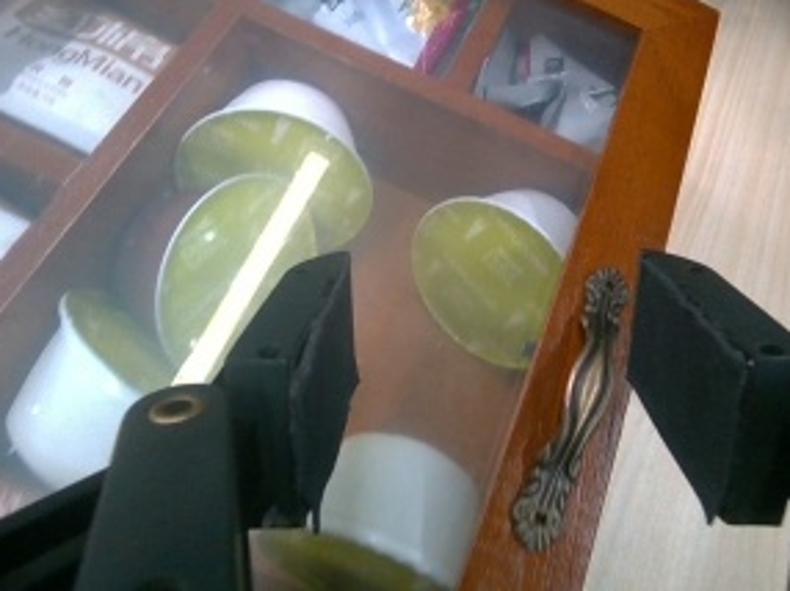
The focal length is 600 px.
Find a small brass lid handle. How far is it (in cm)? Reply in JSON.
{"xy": [570, 412], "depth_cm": 12.0}
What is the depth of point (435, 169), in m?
0.160
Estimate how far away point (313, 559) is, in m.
0.093
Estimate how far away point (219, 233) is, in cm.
12.5
